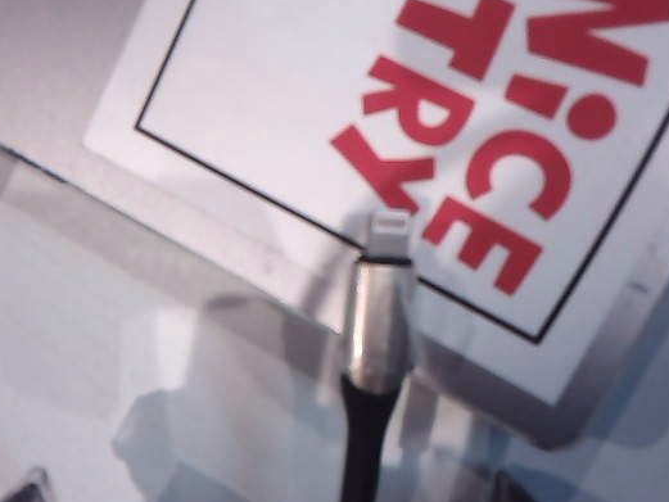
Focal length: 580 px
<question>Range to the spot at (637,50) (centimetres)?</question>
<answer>The camera sees the spot at (637,50) at a depth of 8.5 cm.</answer>
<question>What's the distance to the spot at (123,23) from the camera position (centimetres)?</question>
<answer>The camera sees the spot at (123,23) at a depth of 10.4 cm.</answer>
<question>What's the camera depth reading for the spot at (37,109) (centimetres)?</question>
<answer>Relative to the camera, the spot at (37,109) sits at a depth of 10.7 cm.</answer>
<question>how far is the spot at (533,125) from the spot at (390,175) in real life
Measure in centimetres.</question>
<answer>The actual distance between the spot at (390,175) and the spot at (533,125) is close to 2.2 cm.</answer>
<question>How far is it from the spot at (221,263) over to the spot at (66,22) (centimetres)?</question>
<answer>The spot at (221,263) and the spot at (66,22) sit about 5.4 cm from each other.</answer>
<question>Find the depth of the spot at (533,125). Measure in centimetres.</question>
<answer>Seen from the camera, the spot at (533,125) lies at a depth of 8.8 cm.</answer>
